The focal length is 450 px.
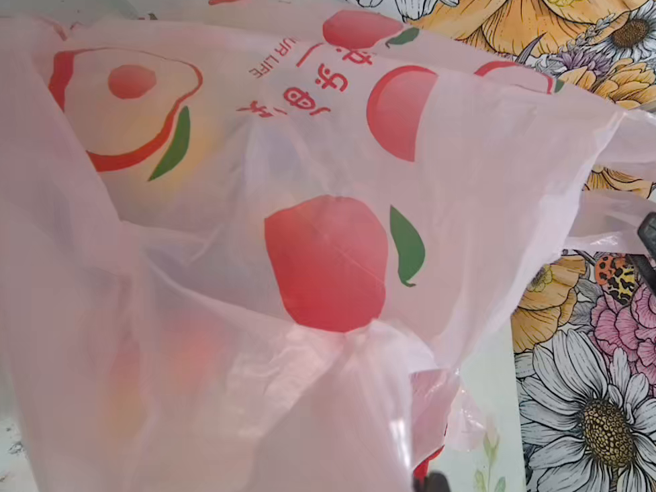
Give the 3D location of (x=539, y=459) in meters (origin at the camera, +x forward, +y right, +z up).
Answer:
(0.763, 0.387, -0.365)

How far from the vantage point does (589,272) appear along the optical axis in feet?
2.54

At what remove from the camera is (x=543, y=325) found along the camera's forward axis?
81.5 centimetres

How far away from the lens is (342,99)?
221mm

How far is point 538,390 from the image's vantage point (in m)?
0.79

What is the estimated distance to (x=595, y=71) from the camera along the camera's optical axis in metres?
0.68

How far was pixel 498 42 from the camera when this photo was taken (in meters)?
0.65

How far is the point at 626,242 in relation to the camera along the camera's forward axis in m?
0.30

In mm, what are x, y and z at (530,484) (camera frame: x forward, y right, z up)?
(764, 370, -407)

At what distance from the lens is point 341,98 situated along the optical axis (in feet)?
0.73

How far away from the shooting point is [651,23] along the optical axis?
0.58m

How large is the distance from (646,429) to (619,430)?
43 millimetres

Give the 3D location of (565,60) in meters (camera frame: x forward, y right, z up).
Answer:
(0.665, 0.383, 0.282)
